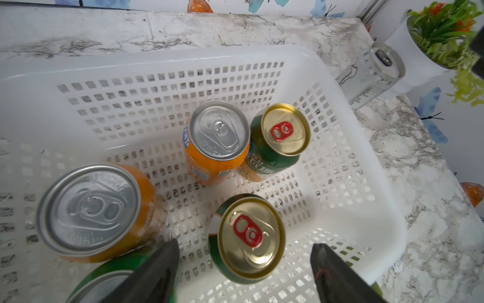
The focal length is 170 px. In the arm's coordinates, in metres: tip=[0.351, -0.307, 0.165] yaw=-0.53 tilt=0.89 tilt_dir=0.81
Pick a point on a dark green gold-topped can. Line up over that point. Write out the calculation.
Dark green gold-topped can: pixel (246, 227)
Where the gripper would land: (232, 245)
Gap right in the image ≈ 0.010 m
Gap up in the image ≈ 0.012 m
Image right, in the arm's axes = (cos(yaw), sin(yaw)) = (cos(-0.53), sin(-0.53)) = (0.863, -0.506)
Image up, in the arm's axes = (-sin(yaw), cos(yaw)) = (0.506, 0.863)
Move = gap right · image right + gap up · image up = 0.010 · (0.863, -0.506) + 0.012 · (0.506, 0.863) = (0.015, 0.005) m
Target = tip + move = (0.351, -0.307) + (0.015, 0.005) = (0.366, -0.302) m
Length of the move = √(0.015² + 0.005²) = 0.016 m
Lined up to begin with (within 0.02 m)? 0.016 < 0.02, so yes
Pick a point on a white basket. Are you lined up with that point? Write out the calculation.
White basket: pixel (86, 109)
Where the gripper would land: (232, 245)
Gap right in the image ≈ -0.147 m
Gap up in the image ≈ 0.118 m
Image right, in the arm's axes = (cos(yaw), sin(yaw)) = (cos(-0.53), sin(-0.53)) = (0.863, -0.506)
Image up, in the arm's axes = (-sin(yaw), cos(yaw)) = (0.506, 0.863)
Move = gap right · image right + gap up · image up = -0.147 · (0.863, -0.506) + 0.118 · (0.506, 0.863) = (-0.067, 0.176) m
Target = tip + move = (0.351, -0.307) + (-0.067, 0.176) = (0.284, -0.131) m
Length of the move = √((-0.067)² + 0.176²) = 0.188 m
Lined up (within 0.02 m)? 0.188 ≥ 0.02, so no
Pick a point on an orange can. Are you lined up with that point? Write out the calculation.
Orange can: pixel (215, 130)
Where the gripper would land: (232, 245)
Gap right in the image ≈ -0.018 m
Gap up in the image ≈ 0.084 m
Image right, in the arm's axes = (cos(yaw), sin(yaw)) = (cos(-0.53), sin(-0.53)) = (0.863, -0.506)
Image up, in the arm's axes = (-sin(yaw), cos(yaw)) = (0.506, 0.863)
Move = gap right · image right + gap up · image up = -0.018 · (0.863, -0.506) + 0.084 · (0.506, 0.863) = (0.027, 0.082) m
Target = tip + move = (0.351, -0.307) + (0.027, 0.082) = (0.378, -0.225) m
Length of the move = √(0.027² + 0.082²) = 0.086 m
Lined up (within 0.02 m)? 0.086 ≥ 0.02, so no
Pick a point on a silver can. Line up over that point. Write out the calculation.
Silver can: pixel (373, 74)
Where the gripper would land: (232, 245)
Gap right in the image ≈ 0.160 m
Gap up in the image ≈ 0.169 m
Image right, in the arm's axes = (cos(yaw), sin(yaw)) = (cos(-0.53), sin(-0.53)) = (0.863, -0.506)
Image up, in the arm's axes = (-sin(yaw), cos(yaw)) = (0.506, 0.863)
Move = gap right · image right + gap up · image up = 0.160 · (0.863, -0.506) + 0.169 · (0.506, 0.863) = (0.224, 0.065) m
Target = tip + move = (0.351, -0.307) + (0.224, 0.065) = (0.575, -0.242) m
Length of the move = √(0.224² + 0.065²) = 0.233 m
Lined up to begin with (within 0.02 m)? 0.233 ≥ 0.02, so no
